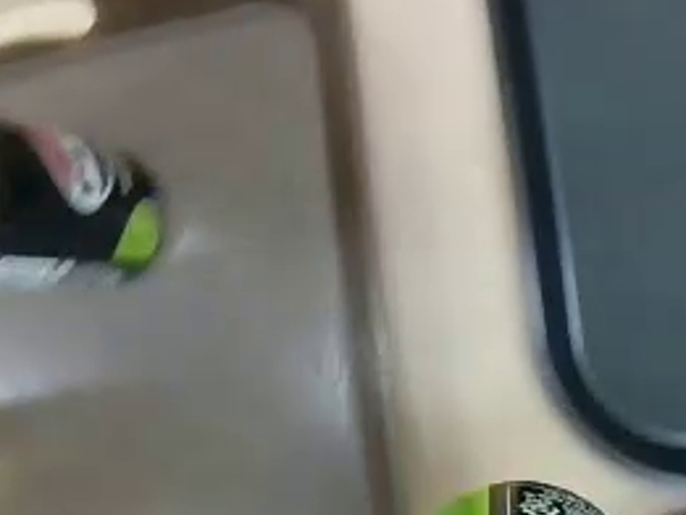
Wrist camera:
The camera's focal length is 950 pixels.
How far from the spot at pixel (290, 497) is the spot at pixel (316, 177)? Use centimetres.

11.2

Please tell me the depth of the spot at pixel (316, 177) as seen from the camera. Use centimetres.

33.2

Determine the distance from the spot at pixel (314, 292) to the spot at pixel (227, 190). Use centimetres.

4.8

Guess how far the spot at pixel (290, 497) is from the lens. Use centimetres.

32.5

Which of these two is further from the camera: the spot at pixel (314, 292), the spot at pixel (40, 250)?

spot at pixel (314, 292)

Is it more than 17 centimetres from the camera to the spot at pixel (369, 471)? Answer yes or no.

yes

Find the depth of the spot at pixel (574, 266). Use centimetres.

31.5

